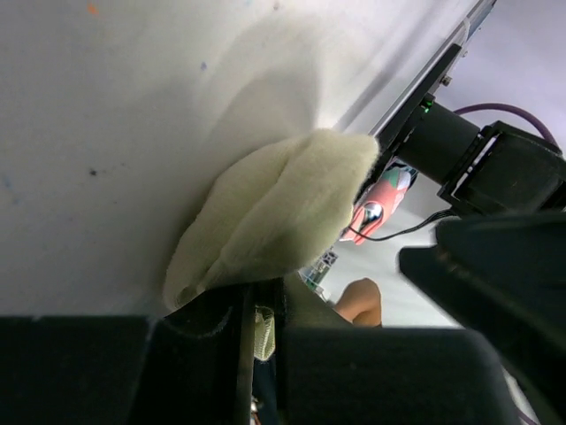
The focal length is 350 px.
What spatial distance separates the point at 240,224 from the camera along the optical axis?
0.09 m

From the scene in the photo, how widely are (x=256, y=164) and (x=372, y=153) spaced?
0.103ft

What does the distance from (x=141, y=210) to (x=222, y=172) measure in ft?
0.10

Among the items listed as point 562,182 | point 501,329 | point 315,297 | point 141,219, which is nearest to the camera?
point 141,219

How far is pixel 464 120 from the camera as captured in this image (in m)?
0.32

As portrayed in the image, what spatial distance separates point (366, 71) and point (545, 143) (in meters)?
0.23

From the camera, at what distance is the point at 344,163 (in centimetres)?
8.7

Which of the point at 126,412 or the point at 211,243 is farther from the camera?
the point at 211,243

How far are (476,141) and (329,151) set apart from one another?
27.6 cm

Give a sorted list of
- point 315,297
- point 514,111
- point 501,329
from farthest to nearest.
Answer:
point 514,111 → point 501,329 → point 315,297

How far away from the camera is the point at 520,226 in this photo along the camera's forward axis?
0.12 m

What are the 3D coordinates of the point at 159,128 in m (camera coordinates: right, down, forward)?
(-0.021, -0.015, 0.059)

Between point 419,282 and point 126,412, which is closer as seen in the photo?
point 126,412

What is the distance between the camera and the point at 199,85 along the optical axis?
0.199ft

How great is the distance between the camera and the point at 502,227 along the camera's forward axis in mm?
125

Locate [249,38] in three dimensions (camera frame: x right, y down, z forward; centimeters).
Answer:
(-0.6, -3.3, 6.5)

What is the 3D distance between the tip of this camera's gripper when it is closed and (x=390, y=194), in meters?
0.60

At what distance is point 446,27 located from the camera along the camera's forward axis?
26.6cm

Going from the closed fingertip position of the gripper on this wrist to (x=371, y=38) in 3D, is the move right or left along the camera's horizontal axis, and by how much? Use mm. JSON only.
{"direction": "right", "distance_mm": 39}

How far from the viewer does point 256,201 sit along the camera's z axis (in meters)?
0.09

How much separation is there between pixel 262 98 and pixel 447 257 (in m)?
0.09

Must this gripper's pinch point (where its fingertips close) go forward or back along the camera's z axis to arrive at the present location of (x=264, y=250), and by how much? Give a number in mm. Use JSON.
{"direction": "back", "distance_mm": 61}

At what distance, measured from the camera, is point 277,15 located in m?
0.07

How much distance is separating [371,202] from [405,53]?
1.739 feet

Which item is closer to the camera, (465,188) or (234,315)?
(234,315)

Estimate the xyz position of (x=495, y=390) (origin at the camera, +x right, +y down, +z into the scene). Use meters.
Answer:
(0.020, 0.016, 0.032)

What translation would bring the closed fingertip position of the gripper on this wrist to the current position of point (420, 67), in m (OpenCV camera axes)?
(0.120, -0.138, 0.132)
